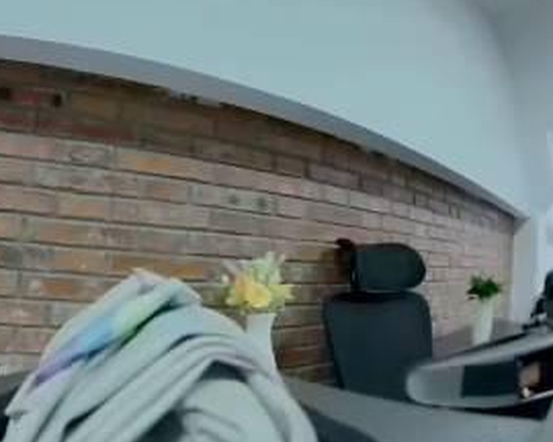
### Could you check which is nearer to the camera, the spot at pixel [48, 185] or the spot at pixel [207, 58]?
The spot at pixel [48, 185].

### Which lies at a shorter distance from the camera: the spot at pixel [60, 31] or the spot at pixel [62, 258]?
The spot at pixel [60, 31].

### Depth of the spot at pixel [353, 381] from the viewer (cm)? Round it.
76cm.

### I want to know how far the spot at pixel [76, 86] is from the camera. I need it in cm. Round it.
55cm.

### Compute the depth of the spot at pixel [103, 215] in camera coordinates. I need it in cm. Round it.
58cm.

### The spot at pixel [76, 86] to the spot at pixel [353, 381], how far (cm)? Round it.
95cm.

